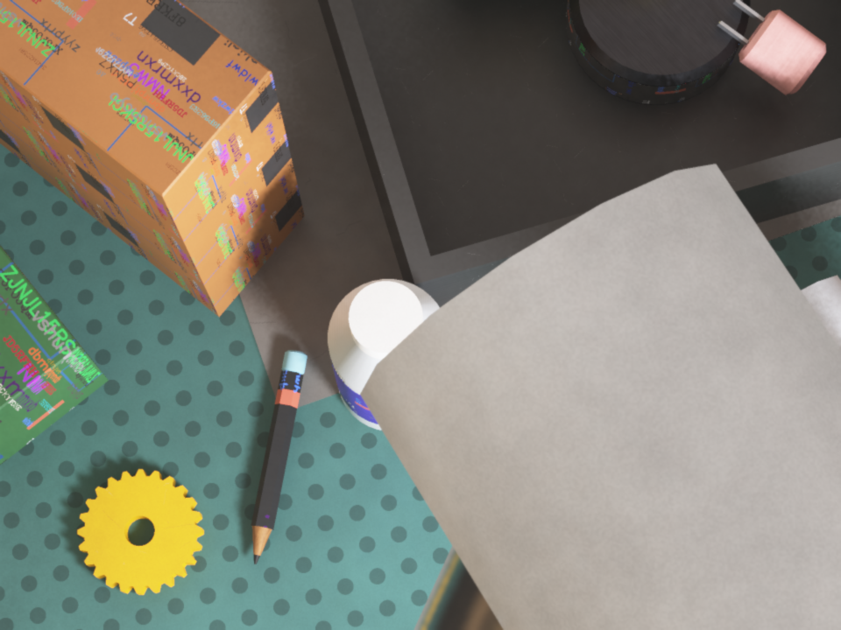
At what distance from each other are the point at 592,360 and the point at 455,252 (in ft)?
1.439

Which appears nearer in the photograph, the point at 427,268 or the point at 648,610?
the point at 648,610

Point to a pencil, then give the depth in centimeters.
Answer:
(277, 449), 90.1 centimeters

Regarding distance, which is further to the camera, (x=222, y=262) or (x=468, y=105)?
(x=468, y=105)

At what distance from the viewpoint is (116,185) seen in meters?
0.789

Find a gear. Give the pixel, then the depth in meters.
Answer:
(116, 524), 0.895 meters

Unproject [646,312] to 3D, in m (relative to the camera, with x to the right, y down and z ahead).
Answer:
(0.048, 0.000, 0.420)

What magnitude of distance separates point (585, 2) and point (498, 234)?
0.382ft

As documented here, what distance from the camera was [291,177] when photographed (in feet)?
2.846

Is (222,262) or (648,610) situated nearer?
(648,610)

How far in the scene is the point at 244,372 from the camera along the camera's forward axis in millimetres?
920

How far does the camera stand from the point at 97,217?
924 mm

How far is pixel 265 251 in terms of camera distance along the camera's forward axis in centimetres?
91.6

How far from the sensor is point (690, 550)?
1.342 ft

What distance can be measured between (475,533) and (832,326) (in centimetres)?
38.0

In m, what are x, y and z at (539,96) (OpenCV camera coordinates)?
(0.057, -0.105, 0.946)

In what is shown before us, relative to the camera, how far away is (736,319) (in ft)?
1.397

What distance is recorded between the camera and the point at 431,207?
93.4cm

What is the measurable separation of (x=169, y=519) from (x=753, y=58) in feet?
1.119
